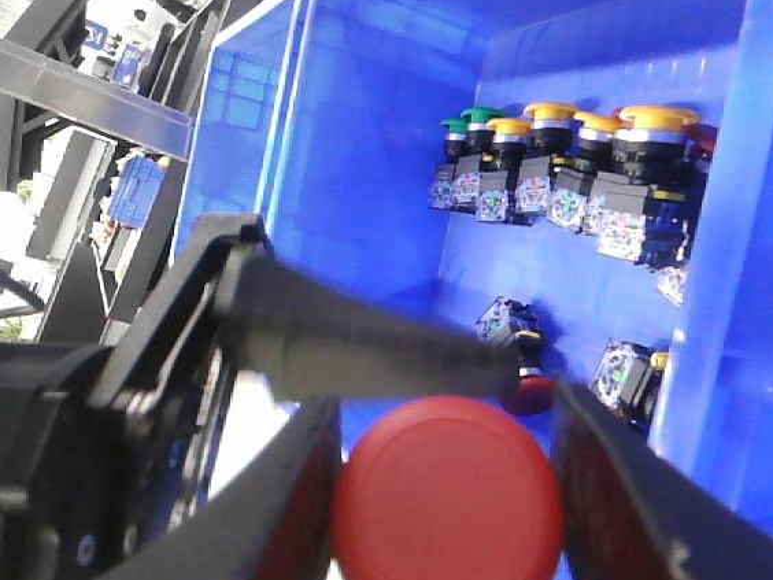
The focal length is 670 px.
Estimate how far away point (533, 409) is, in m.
0.373
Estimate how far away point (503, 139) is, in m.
0.475
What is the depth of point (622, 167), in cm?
34.6
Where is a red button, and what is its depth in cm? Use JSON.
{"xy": [448, 514], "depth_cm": 9.8}
